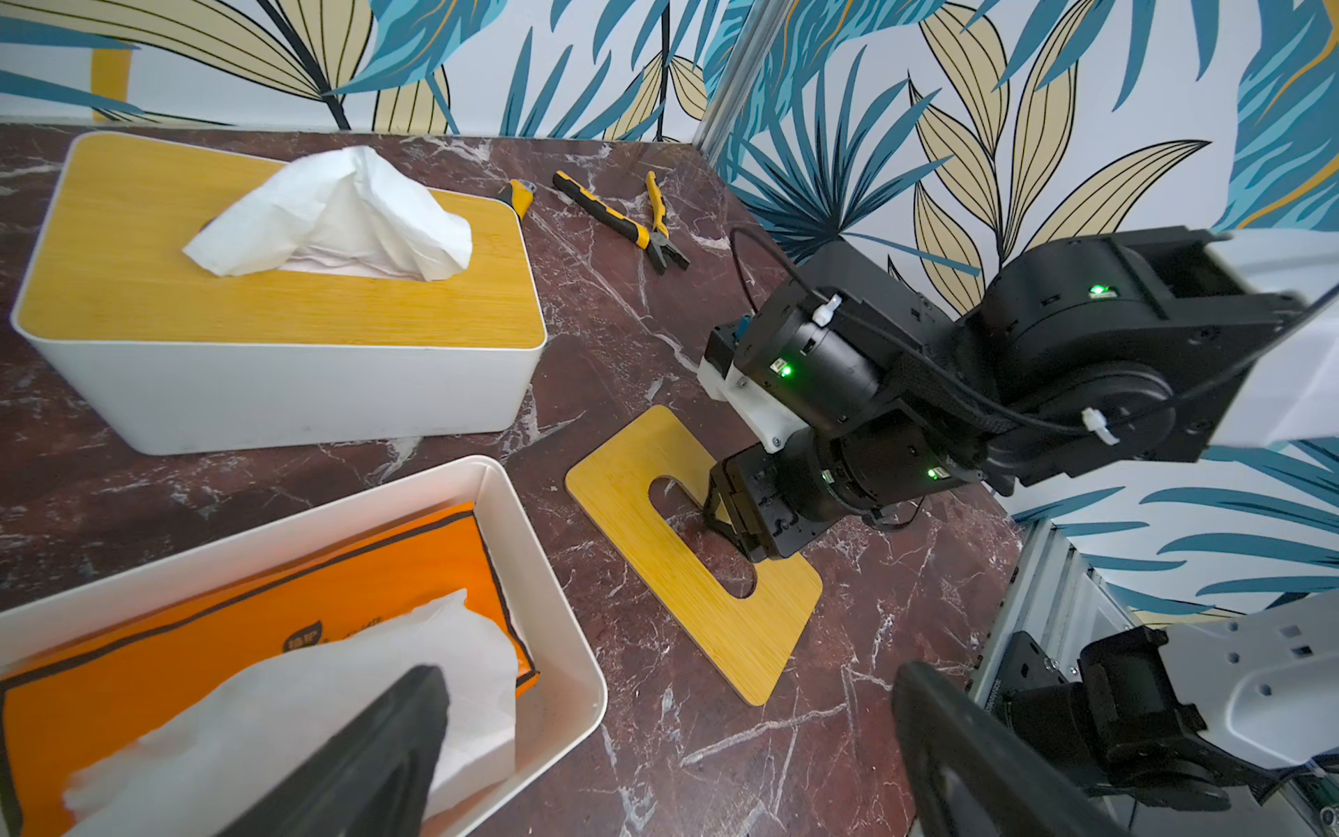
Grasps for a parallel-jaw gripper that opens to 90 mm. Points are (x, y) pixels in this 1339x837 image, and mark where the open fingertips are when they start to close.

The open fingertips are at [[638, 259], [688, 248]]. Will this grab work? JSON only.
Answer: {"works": false, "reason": "off_balance"}

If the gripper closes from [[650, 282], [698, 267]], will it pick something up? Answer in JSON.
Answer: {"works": false, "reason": "off_balance"}

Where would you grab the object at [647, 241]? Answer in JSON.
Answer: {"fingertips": [[623, 248], [676, 239]]}

